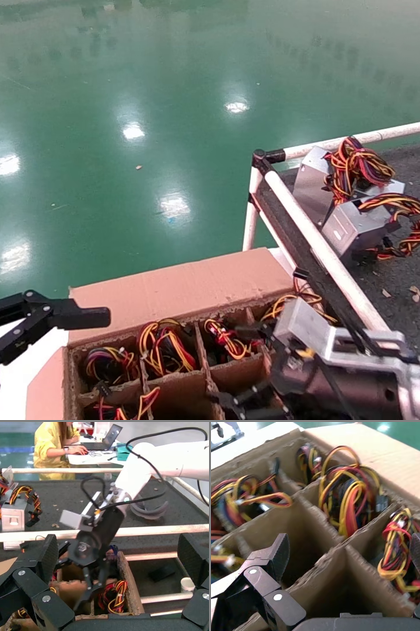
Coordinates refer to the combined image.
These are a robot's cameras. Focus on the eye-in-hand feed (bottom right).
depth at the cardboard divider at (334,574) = 0.212 m.
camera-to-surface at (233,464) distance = 0.283 m.
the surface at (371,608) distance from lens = 0.222 m.
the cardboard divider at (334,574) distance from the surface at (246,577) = 0.129 m.
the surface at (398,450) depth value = 0.287 m.
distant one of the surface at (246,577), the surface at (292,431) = The surface at (292,431).
